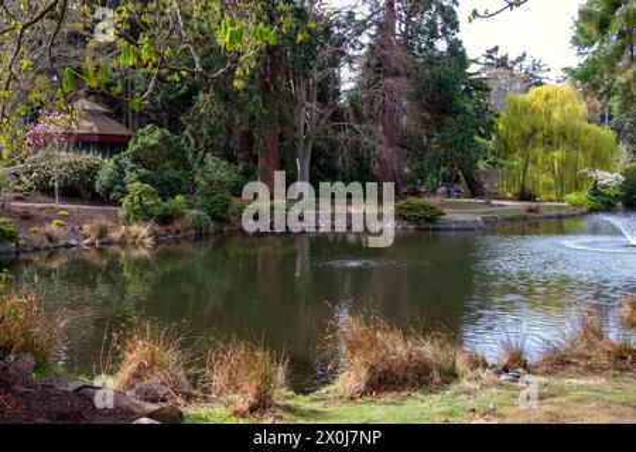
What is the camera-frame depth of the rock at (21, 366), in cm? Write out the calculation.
Edges: (7, 365), (35, 365)
True size parallel to the image plane ≈ 22.3 cm
Size in pixels = 35 - 7 = 28 px
Focal length ≈ 700 px
Depth = focal length · true size / size in pixels = 700 · 22.3 / 28 = 557.5 cm
